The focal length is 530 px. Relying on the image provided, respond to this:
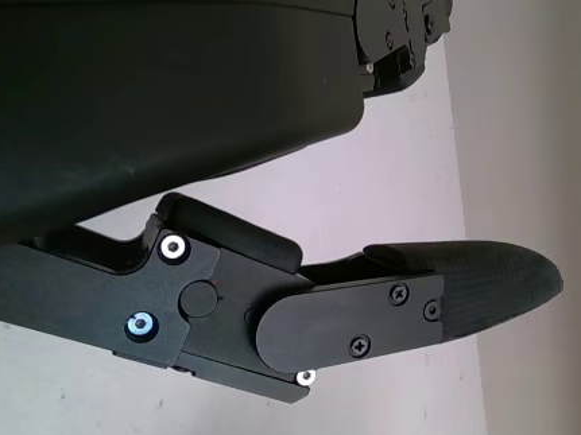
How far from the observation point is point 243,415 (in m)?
0.191

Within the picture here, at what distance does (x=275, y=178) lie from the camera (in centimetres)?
21.0

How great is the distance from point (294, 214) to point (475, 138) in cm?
18.2

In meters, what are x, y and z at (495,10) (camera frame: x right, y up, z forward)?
(0.126, 0.127, 0.323)

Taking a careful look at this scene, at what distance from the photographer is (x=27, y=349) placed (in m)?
0.138

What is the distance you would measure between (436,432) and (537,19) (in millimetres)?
253

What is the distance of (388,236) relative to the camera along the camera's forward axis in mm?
274

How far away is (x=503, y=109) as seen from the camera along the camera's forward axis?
0.332 meters

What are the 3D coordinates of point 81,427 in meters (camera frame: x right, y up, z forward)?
(-0.058, -0.058, 0.147)

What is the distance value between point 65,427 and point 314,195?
129 mm

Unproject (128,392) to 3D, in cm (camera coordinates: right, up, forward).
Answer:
(-4.8, -5.3, 15.8)

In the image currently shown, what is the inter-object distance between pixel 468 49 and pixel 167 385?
0.279 m

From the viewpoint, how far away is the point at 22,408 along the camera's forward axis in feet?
0.446

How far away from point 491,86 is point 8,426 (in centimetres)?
31.3

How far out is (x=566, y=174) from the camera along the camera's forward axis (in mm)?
322

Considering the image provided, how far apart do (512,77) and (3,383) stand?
0.313 meters

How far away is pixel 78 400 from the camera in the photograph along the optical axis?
147mm

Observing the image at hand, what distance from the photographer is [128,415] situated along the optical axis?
15.8 centimetres
